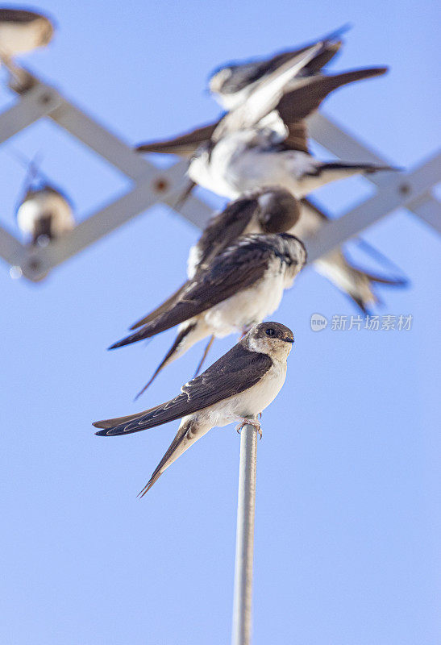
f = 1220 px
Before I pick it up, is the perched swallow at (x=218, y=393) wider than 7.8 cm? no
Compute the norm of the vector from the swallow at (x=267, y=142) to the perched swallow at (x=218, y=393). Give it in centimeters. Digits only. 29.1
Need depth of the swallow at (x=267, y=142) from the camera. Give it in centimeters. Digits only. 89.1
